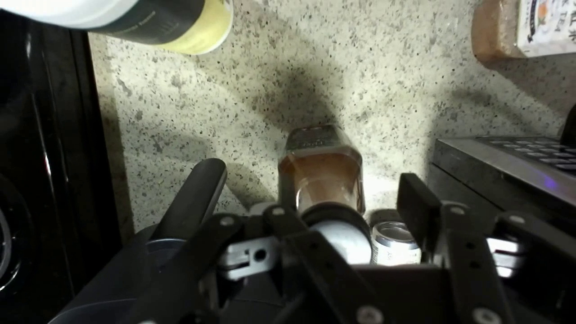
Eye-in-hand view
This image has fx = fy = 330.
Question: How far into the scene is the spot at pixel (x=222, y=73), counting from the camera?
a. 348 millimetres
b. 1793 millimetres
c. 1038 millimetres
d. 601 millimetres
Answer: a

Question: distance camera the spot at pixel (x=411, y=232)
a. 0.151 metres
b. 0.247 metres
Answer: a

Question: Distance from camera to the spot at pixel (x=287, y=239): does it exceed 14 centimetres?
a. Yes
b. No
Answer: b

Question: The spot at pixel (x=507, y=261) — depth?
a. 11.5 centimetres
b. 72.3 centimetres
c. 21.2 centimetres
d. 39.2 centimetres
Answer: a

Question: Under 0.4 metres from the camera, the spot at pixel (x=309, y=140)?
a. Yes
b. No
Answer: a

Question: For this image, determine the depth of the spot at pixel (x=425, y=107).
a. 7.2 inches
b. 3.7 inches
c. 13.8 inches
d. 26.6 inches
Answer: c

